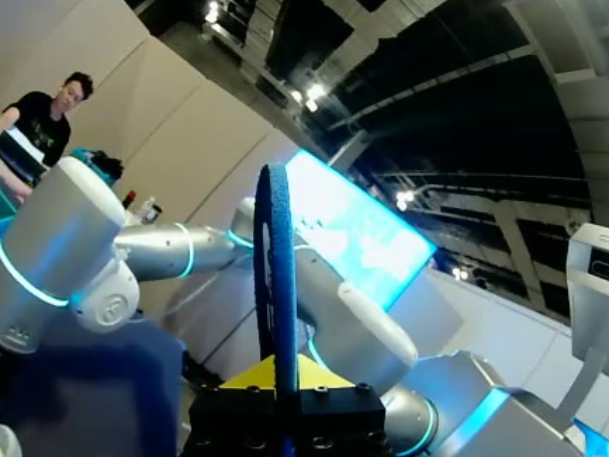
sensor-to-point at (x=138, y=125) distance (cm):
204
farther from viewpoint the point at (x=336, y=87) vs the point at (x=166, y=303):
point at (x=336, y=87)
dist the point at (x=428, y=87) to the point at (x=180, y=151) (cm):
332
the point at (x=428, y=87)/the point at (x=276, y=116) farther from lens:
point at (x=276, y=116)
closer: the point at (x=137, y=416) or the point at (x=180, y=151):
point at (x=137, y=416)
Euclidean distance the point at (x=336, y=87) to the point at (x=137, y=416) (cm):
533
